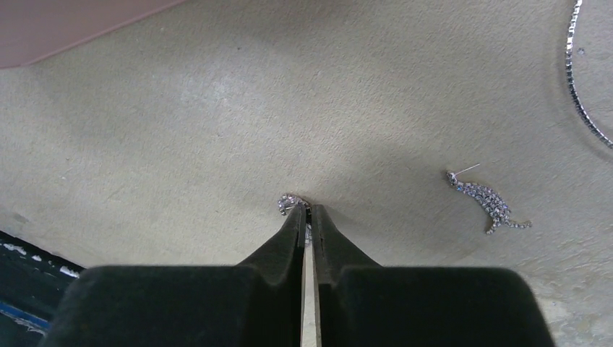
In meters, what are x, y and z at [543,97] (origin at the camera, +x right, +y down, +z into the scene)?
(0.088, -0.031, 0.118)

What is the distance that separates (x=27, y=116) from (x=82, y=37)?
5.7 centimetres

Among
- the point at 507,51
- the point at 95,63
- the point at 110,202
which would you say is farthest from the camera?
the point at 110,202

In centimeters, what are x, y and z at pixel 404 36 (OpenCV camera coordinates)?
(3.4, -5.2, 11.5)

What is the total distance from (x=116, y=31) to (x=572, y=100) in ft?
0.595

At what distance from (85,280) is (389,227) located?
135 millimetres

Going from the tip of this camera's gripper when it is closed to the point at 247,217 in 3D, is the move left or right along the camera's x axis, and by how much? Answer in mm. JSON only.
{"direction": "left", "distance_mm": 32}

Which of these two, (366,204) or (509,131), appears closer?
(509,131)

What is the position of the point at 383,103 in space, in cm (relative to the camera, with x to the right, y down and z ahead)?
(2.9, -3.0, 12.7)

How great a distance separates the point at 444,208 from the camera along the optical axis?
144 millimetres

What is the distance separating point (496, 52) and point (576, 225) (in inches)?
3.47

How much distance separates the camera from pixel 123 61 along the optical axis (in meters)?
0.133

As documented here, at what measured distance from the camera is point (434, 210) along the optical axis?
0.145 metres

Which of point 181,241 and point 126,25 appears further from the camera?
point 181,241

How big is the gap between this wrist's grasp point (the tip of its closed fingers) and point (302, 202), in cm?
0.6

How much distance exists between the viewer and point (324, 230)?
106 millimetres

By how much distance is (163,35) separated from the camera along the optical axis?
0.415 ft

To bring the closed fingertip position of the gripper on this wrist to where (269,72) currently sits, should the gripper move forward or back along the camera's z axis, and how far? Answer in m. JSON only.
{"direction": "back", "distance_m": 0.022}

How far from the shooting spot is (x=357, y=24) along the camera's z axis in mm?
116

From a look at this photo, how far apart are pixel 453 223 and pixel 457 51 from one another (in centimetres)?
7.6

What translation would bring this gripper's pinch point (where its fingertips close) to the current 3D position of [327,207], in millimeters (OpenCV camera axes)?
(9, -1, 3)

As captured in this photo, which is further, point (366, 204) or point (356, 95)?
point (366, 204)

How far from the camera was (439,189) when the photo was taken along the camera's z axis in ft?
0.460

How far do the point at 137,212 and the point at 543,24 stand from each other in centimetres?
20.0

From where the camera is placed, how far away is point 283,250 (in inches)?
3.52

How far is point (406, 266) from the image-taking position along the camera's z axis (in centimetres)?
16.1

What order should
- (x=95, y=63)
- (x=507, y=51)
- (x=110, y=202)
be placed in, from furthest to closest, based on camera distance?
(x=110, y=202), (x=95, y=63), (x=507, y=51)
